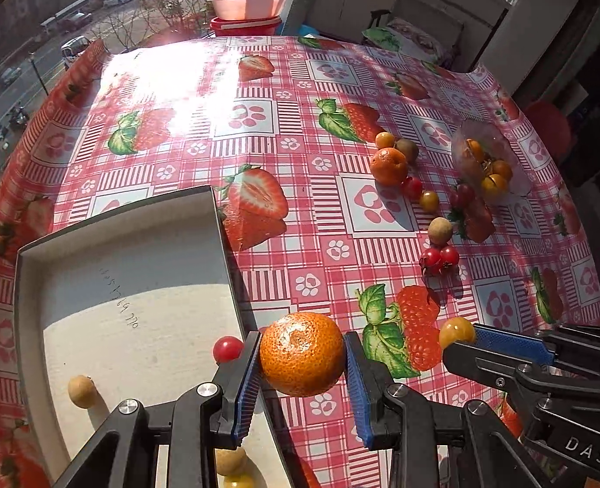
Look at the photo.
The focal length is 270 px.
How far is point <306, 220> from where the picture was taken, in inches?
Approximately 9.2 in
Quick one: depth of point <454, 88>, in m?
Approximately 0.409 m
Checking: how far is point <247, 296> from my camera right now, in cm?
Approximately 19.9 cm
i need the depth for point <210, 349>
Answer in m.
Approximately 0.175 m
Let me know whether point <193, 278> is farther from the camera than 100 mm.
Yes
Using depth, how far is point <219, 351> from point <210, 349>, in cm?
Approximately 1.9 cm
